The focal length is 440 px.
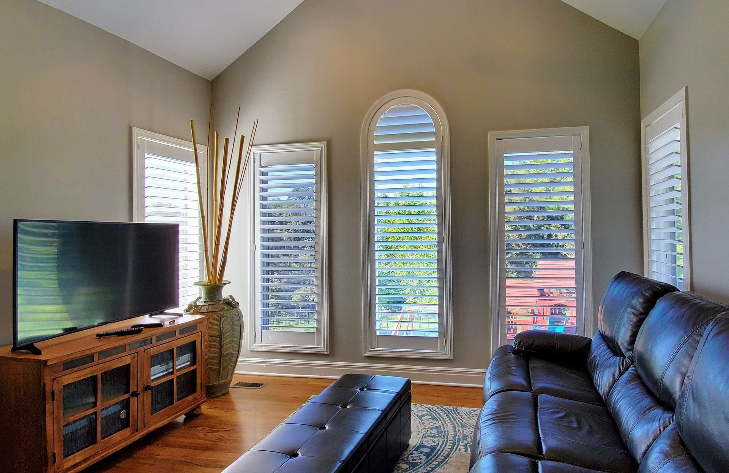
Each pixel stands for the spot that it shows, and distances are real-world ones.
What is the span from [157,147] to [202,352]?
67.2 inches

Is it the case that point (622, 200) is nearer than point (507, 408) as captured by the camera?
No

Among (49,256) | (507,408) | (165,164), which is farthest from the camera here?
(165,164)

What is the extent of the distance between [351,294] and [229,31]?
8.52 feet

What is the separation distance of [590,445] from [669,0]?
2.83 meters

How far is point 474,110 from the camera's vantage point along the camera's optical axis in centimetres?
379

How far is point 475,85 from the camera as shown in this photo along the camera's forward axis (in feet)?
12.4

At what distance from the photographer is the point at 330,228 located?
406 centimetres

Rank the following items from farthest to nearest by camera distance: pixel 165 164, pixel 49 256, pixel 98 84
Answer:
pixel 165 164
pixel 98 84
pixel 49 256

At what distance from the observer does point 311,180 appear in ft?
13.4

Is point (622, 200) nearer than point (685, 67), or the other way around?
point (685, 67)

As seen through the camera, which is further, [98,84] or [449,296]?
[449,296]

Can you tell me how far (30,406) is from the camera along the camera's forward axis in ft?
7.15

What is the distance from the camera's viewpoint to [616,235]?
3535mm

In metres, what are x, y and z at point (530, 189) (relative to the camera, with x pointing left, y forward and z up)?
(-1.37, 3.63, 0.39)

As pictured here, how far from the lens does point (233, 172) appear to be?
4.31 meters

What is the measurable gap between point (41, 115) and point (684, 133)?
12.8 ft

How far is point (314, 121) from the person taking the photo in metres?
4.11

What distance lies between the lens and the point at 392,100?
393cm

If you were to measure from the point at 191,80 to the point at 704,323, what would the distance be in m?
4.21

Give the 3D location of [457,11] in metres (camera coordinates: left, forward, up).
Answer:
(-0.80, 3.81, 1.94)

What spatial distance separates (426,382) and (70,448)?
2607mm

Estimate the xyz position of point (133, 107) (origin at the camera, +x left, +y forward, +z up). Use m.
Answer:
(1.80, 3.45, 1.00)
